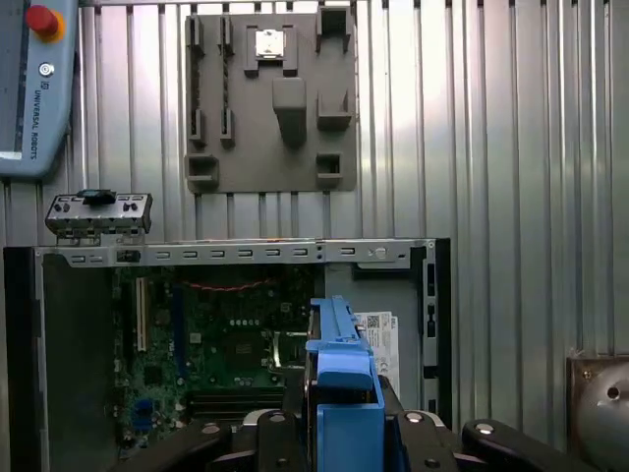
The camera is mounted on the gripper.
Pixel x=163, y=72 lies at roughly 18.8 inches from the camera.
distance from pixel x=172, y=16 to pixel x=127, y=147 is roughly 6.8 inches
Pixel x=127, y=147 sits 18.8 inches from the camera.
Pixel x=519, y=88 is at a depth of 19.0 inches.
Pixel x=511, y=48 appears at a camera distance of 19.0 inches.
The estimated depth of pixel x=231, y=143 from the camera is 18.4 inches.
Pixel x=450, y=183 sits 19.0 inches from the camera.
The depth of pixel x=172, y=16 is 18.7 inches.
